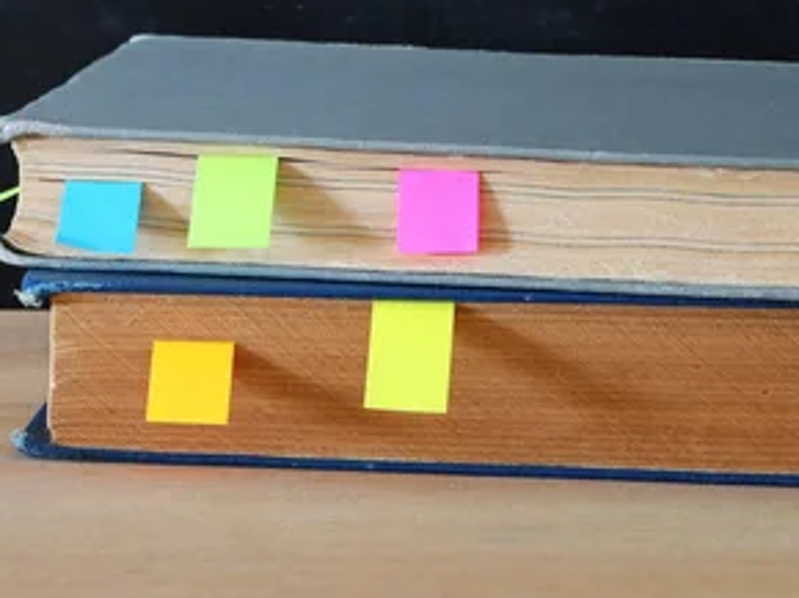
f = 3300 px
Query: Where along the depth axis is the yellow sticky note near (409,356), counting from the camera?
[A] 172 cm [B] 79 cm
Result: [B] 79 cm
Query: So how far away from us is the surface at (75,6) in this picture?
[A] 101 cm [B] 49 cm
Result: [A] 101 cm
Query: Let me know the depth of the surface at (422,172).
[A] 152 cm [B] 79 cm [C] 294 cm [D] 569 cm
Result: [B] 79 cm
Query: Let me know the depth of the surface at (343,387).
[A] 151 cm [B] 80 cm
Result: [B] 80 cm
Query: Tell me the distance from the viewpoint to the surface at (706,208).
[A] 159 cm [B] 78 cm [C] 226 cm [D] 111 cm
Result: [B] 78 cm
